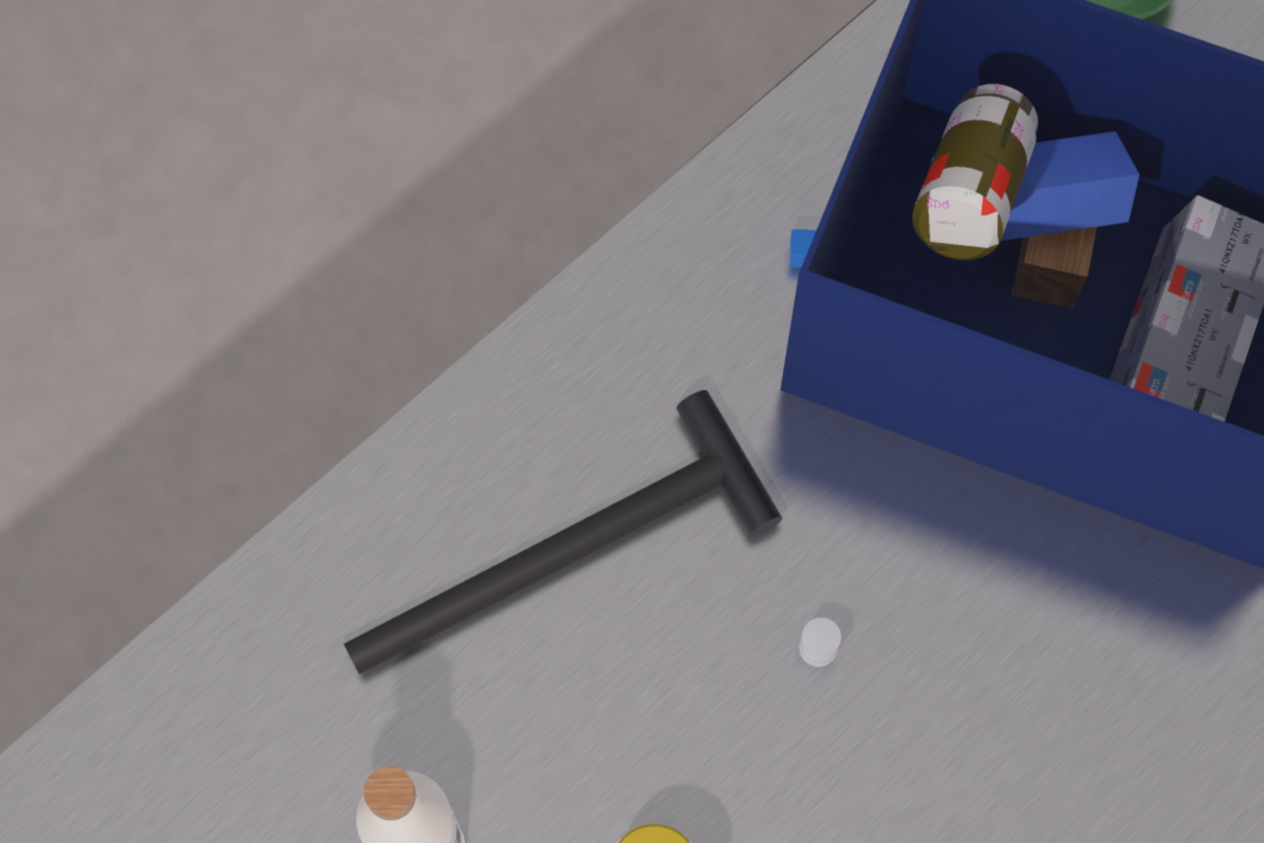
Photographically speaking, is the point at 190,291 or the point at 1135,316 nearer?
the point at 1135,316

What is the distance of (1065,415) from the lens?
1572mm

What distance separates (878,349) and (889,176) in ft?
0.79

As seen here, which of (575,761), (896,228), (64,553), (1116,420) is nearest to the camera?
(1116,420)

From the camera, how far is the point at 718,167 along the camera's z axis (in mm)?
1797

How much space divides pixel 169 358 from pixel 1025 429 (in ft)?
3.73

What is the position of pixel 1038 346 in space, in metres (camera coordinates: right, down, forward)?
(0.301, -0.055, 1.744)

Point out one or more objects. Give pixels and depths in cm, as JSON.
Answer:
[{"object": "box", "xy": [1196, 310], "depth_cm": 167.1}, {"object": "hammer", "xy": [588, 536], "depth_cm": 167.4}]

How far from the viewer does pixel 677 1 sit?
2.61 metres

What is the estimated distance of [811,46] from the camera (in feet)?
8.49

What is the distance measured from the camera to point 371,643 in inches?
64.92

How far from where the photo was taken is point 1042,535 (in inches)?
66.88

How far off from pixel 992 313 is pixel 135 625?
3.381ft

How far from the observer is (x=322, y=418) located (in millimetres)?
2448

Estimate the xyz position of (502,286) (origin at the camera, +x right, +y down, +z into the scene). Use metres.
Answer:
(-0.138, -0.143, 2.495)

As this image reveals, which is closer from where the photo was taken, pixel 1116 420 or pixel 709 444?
pixel 1116 420

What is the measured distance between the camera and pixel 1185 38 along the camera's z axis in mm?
1584

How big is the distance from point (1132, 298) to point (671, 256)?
34.5cm
